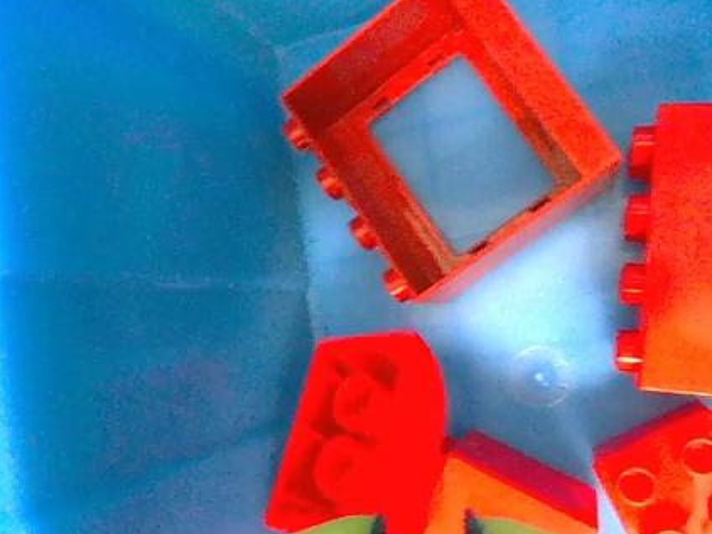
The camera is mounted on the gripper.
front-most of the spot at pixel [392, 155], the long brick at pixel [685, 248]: The long brick at pixel [685, 248].
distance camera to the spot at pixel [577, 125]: 14.7 cm.
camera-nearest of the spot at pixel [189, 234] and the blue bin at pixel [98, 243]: The blue bin at pixel [98, 243].
